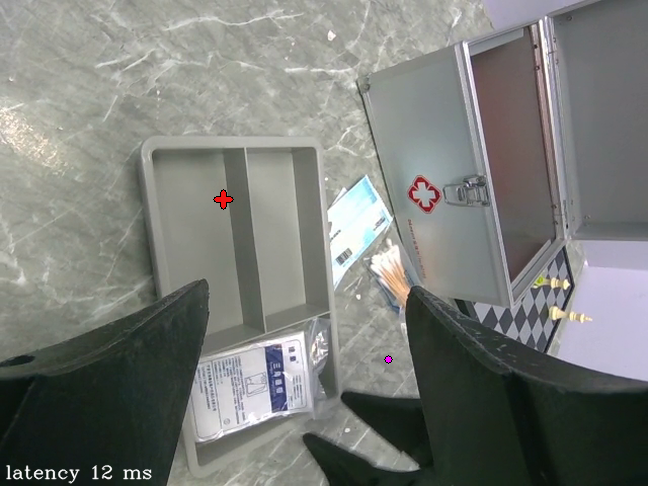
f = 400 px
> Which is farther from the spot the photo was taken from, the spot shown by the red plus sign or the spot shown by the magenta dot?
spot shown by the magenta dot
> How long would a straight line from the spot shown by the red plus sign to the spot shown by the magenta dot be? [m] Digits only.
0.271
